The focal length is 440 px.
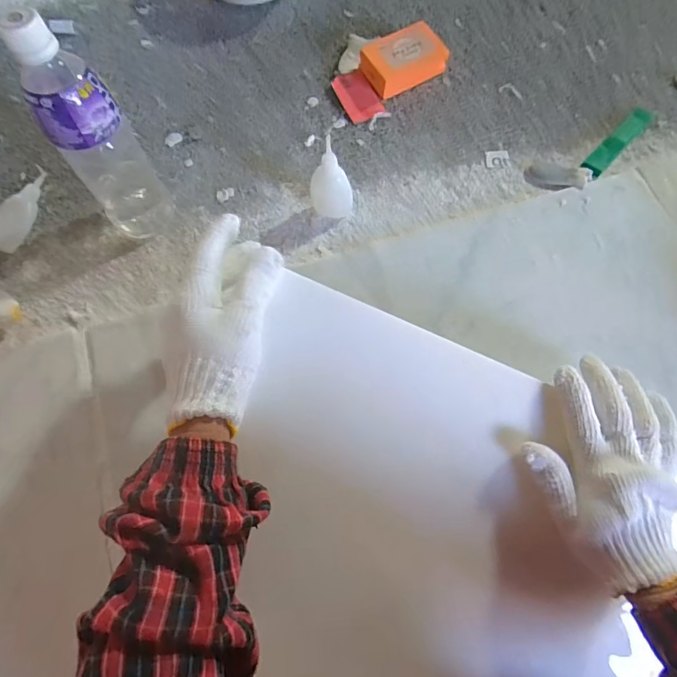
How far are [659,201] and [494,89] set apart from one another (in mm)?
235

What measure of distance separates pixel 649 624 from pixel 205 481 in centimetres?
32.3

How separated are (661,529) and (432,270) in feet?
0.932

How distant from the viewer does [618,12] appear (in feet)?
1.965

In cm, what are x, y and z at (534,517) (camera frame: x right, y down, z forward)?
(15.6, 14.2, 34.9)

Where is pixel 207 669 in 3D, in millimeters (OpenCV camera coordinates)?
(-69, 176, 233)

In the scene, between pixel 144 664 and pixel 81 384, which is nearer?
pixel 144 664

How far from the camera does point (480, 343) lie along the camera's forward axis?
0.424 metres

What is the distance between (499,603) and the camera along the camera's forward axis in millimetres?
362

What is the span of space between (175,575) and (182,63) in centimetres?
58.9

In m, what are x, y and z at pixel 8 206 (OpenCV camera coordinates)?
(-0.356, -0.143, 0.474)

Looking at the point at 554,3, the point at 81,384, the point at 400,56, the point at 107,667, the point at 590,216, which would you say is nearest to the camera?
the point at 107,667

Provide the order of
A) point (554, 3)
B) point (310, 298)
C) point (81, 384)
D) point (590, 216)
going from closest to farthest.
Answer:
point (310, 298) → point (81, 384) → point (590, 216) → point (554, 3)

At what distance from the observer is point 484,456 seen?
350 millimetres

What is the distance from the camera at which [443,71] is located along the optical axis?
54.9cm

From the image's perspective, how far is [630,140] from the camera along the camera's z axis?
1.661 ft

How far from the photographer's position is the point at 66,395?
0.409m

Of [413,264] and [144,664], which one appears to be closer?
[144,664]

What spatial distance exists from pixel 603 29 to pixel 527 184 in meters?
0.288

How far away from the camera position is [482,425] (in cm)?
34.9

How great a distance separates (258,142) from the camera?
1.713 feet

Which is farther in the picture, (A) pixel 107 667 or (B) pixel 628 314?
(B) pixel 628 314

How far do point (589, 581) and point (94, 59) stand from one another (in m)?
0.783
